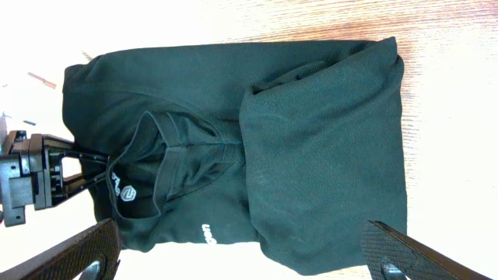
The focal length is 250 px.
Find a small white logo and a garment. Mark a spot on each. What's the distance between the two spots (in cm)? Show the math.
Small white logo: at (212, 241), depth ≈ 27.8 cm
Garment: at (260, 104), depth ≈ 20.1 cm
Gap across the image ≈ 14.9 cm
Depth gap = 27.8 − 20.1 = 7.7 cm
Distance = √(gap across the image² + depth gap²) = √(14.9² + 7.7²) = 16.8 cm
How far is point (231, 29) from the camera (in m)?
0.24
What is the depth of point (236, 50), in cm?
24.0
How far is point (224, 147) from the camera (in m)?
0.25
